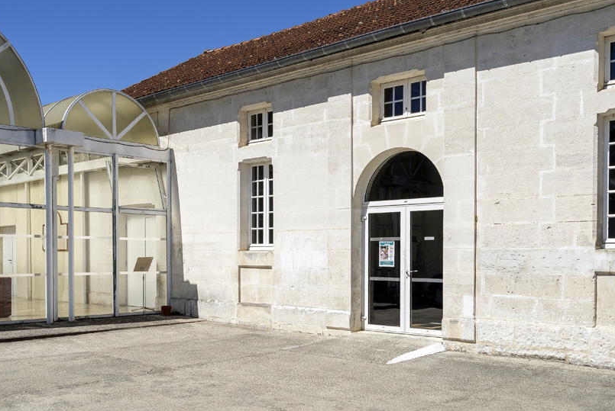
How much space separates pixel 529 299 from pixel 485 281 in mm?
664

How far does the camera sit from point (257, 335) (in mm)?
11183

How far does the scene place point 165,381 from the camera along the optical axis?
7.48 metres

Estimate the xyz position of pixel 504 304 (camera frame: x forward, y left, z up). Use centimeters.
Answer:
(883, -260, -131)

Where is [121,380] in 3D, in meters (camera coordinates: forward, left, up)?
(7.57, 2.08, -1.95)

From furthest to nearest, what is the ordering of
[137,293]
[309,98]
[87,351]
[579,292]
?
[137,293]
[309,98]
[87,351]
[579,292]

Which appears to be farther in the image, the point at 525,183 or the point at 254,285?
the point at 254,285

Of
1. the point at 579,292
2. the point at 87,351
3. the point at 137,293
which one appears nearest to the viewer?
the point at 579,292

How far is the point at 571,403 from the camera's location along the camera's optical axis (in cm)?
632

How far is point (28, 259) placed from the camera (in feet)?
39.5

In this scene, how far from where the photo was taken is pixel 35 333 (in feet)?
36.0

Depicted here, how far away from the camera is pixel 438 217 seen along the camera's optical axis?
10.0m

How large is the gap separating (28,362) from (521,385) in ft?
19.8

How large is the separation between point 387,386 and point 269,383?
129cm

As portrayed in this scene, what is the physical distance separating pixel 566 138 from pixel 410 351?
3.53 metres

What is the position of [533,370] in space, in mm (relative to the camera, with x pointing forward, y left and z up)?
(7881, -2658, -1945)

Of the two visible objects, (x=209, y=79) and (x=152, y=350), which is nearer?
(x=152, y=350)

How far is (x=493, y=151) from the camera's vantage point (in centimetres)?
896

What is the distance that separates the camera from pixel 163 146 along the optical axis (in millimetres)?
14424

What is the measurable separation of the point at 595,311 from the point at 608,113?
7.88 ft

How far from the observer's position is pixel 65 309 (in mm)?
12526

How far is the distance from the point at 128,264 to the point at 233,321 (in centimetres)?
264

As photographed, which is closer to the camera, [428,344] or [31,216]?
[428,344]
